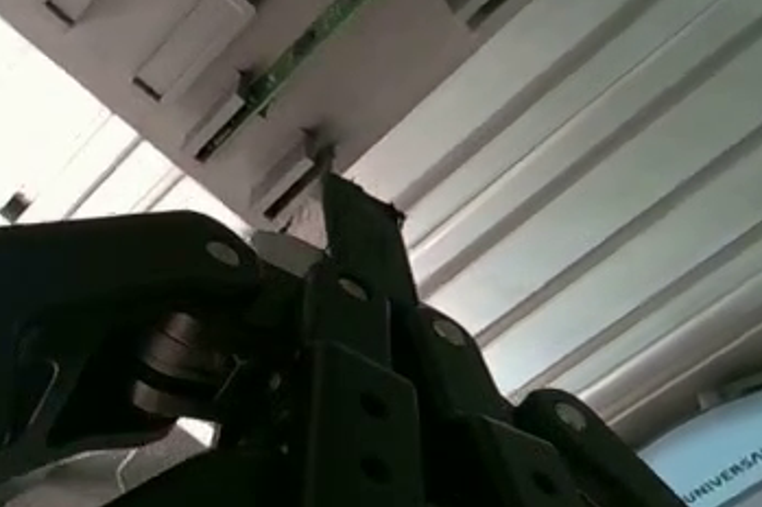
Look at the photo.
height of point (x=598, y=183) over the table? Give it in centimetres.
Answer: around 0.0 centimetres
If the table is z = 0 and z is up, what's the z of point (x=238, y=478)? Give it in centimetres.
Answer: around 27.3 centimetres
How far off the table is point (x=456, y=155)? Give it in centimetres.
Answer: around 0.0 centimetres
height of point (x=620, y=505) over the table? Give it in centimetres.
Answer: around 25.6 centimetres
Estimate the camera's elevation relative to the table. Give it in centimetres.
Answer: around 33.5 centimetres
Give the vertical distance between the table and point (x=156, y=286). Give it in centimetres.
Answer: around 24.8 centimetres
